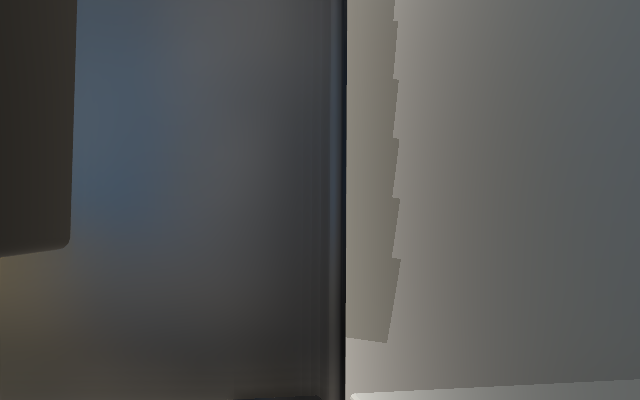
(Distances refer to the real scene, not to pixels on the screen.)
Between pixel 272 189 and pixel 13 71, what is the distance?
0.26 m

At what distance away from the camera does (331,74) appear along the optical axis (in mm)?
427

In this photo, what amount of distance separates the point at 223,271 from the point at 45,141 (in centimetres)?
22.4

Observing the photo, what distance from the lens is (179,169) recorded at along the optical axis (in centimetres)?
40.3

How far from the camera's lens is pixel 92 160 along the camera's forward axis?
15.42 inches

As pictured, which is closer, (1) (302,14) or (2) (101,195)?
(2) (101,195)

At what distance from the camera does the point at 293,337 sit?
0.41m

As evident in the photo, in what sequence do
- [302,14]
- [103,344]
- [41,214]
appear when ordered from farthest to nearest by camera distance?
1. [302,14]
2. [103,344]
3. [41,214]

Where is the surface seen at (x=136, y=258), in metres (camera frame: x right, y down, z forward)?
(-0.125, 0.040, 0.394)

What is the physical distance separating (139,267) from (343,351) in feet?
0.50

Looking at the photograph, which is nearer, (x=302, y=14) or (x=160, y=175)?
(x=160, y=175)

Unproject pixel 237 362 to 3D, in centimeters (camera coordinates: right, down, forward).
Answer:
(-5.8, 11.3, 40.4)

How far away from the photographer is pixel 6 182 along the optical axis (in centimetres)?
15.6

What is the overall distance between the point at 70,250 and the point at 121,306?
0.05m

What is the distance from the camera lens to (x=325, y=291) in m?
0.42

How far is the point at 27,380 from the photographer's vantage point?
37.7 cm

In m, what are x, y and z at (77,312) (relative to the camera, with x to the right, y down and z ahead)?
(-0.161, 0.075, 0.385)

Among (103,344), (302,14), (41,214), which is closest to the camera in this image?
(41,214)

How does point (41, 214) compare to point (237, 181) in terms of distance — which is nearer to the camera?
point (41, 214)

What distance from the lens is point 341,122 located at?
0.42 m

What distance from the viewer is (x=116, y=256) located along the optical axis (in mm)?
392

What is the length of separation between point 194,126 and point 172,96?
0.084ft

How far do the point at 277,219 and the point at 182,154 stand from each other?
0.265 feet
